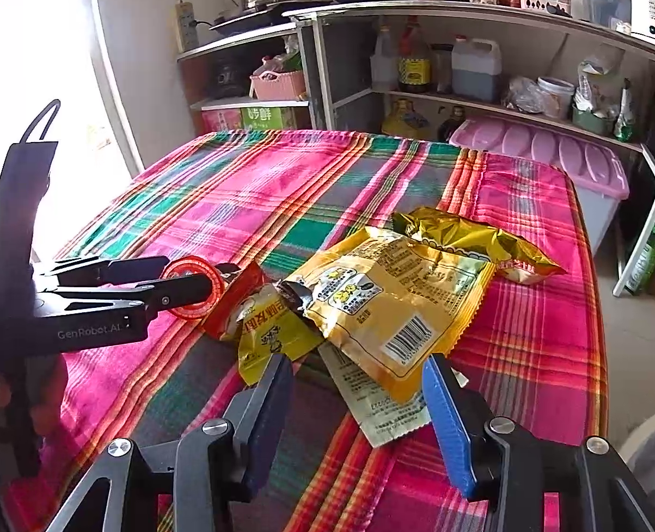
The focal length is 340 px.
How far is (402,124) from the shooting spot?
3.919 ft

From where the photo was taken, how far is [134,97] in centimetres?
108.9

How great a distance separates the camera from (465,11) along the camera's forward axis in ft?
1.913

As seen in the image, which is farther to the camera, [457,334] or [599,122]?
[599,122]

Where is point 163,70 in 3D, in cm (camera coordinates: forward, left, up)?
(111.9, 70.7, 82.4)

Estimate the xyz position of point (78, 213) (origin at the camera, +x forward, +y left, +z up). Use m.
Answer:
(1.846, 1.750, 0.382)

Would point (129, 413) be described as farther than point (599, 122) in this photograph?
No

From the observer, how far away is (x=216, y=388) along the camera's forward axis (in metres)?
0.181

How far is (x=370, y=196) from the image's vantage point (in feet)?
1.016

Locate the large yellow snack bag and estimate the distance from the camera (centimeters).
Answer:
[390,305], 17.1 centimeters

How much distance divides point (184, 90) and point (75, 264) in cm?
137.2

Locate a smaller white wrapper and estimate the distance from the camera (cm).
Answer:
(385, 409), 15.3 cm

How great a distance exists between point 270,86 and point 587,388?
1148 mm

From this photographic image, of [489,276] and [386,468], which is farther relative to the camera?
[489,276]

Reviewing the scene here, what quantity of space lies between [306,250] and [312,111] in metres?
0.859

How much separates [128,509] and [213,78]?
5.102 ft

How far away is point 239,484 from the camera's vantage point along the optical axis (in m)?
0.062

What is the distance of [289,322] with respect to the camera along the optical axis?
192 millimetres

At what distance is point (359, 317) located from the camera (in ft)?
0.538
